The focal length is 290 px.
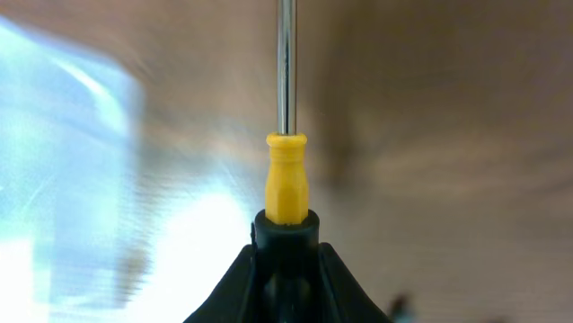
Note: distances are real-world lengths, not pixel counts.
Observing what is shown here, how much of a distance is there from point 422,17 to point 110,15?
0.19 metres

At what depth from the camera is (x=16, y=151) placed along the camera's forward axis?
0.18 meters

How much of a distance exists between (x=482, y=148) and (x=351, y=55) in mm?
107

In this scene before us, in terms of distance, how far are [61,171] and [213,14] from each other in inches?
5.51

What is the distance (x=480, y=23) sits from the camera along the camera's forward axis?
179 mm

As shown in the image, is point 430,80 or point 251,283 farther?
point 430,80

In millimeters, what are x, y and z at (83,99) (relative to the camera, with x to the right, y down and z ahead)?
(-126, -39, 179)

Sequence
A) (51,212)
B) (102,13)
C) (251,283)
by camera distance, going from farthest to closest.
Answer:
(51,212)
(102,13)
(251,283)

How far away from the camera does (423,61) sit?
18.2cm

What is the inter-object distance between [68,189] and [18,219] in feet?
0.14

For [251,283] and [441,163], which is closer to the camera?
[251,283]

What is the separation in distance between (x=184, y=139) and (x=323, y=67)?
99 millimetres

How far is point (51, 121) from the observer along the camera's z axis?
181 millimetres

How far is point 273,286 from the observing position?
0.08 m

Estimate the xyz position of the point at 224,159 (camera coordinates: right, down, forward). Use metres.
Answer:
(-0.040, -0.001, 0.189)

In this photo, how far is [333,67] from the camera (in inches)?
7.12

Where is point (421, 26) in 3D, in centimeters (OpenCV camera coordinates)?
(8.3, -8.3, 17.8)

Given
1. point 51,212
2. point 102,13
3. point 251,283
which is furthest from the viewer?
point 51,212

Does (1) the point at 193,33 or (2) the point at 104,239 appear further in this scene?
(2) the point at 104,239

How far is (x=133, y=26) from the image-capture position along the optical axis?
0.17 metres

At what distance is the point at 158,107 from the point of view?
0.597 feet

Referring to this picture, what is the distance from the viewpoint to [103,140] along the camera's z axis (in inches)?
7.24
